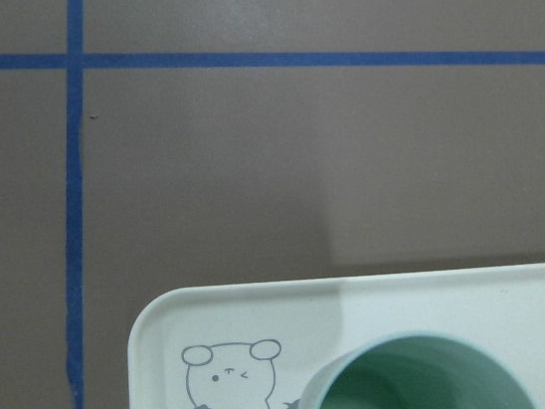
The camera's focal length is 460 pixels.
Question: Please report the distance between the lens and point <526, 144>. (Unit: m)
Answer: 0.329m

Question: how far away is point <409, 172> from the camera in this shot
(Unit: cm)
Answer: 31.5cm

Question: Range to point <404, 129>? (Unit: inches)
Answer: 12.5in

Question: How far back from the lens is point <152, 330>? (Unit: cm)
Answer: 27.7cm

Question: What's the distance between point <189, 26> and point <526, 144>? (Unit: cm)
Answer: 25.0cm

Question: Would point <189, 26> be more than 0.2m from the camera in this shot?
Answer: yep

